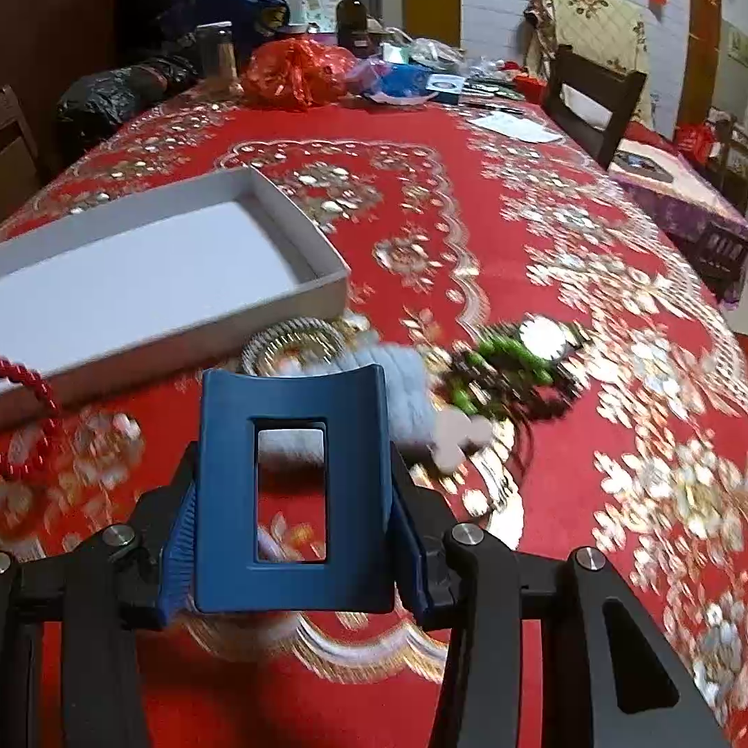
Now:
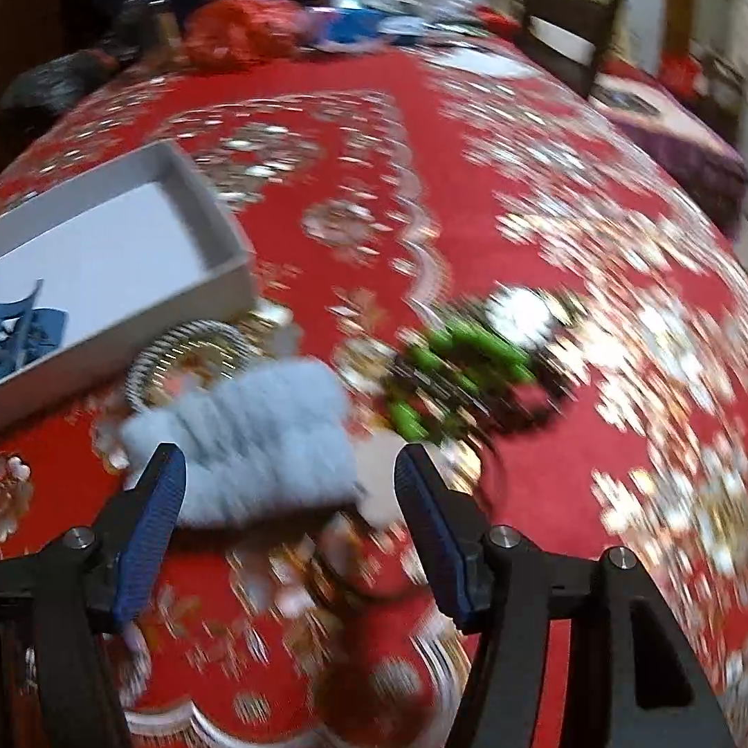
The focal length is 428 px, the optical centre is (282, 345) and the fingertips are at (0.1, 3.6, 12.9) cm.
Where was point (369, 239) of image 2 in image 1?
[426, 272]
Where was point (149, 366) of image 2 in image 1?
[260, 349]
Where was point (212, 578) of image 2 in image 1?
[321, 510]
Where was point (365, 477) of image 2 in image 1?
[437, 436]
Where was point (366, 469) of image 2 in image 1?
[438, 431]
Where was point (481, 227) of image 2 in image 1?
[513, 271]
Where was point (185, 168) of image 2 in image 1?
[272, 194]
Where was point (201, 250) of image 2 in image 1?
[289, 264]
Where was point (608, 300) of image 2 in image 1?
[608, 334]
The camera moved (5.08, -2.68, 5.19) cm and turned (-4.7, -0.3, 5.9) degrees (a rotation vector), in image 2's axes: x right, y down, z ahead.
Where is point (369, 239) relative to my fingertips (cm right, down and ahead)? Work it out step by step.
In image 1: (426, 272)
Lens distortion: too large to triangulate
Depth ≈ 24.8 cm
Right of the camera ≈ 5.2 cm
Down from the camera ≈ -6.4 cm
Offset = (right, down, depth) - fingertips = (5.2, -6.4, 24.8) - (0.1, 3.6, 12.9) = (5.1, -10.0, 11.9) cm
Would closing now pinch that exact spot? no
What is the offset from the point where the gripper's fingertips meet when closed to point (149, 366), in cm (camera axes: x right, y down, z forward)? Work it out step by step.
In image 1: (260, 349)
Lens distortion: small
Corrected for the turn = (260, 349) rotated by (4.7, 0.3, -5.9) degrees = (261, 316)
Disparity in x = 261 - 149 = 112 px
Pixels from centre = 261 - 282 = -21 px
Depth = (focal length · move right - pixels from centre · move ahead) / disparity = (428 · 5.08 - (-21) · 5.19) / 112 = (2174.24 - (-108.99)) / 112 = 2283.23 / 112 = 20.4 cm
Right of the camera ≈ -6.6 cm
Down from the camera ≈ 1.0 cm
Offset = (right, down, depth) - fingertips = (-6.6, 1.0, 20.4) - (0.1, 3.6, 12.9) = (-6.7, -2.6, 7.5) cm
Would closing now pinch that exact spot? no
